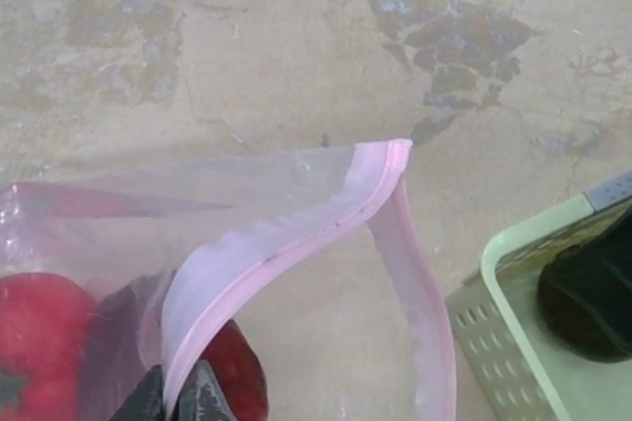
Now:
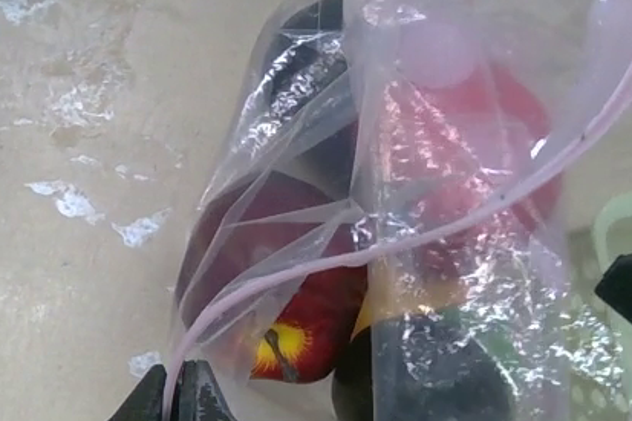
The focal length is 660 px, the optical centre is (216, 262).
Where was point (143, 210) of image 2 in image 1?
hidden
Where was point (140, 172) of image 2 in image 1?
hidden
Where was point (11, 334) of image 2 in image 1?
out of view
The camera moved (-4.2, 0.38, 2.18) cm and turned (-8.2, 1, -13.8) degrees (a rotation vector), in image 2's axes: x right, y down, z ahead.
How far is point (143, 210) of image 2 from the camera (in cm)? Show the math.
Same point in image 1: hidden, so can't triangulate
Depth by eye ≈ 34.3 cm
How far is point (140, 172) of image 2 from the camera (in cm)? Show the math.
Same point in image 1: hidden, so can't triangulate
Depth by eye ≈ 34.5 cm
